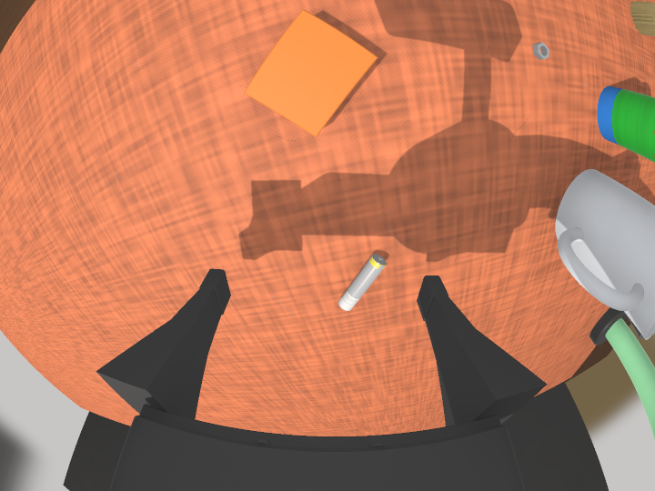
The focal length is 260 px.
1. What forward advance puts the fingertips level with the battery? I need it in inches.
0.8 inches
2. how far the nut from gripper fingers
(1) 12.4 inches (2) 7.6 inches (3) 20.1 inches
2
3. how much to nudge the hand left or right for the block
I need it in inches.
left by 0.2 inches
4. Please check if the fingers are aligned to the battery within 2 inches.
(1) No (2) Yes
2
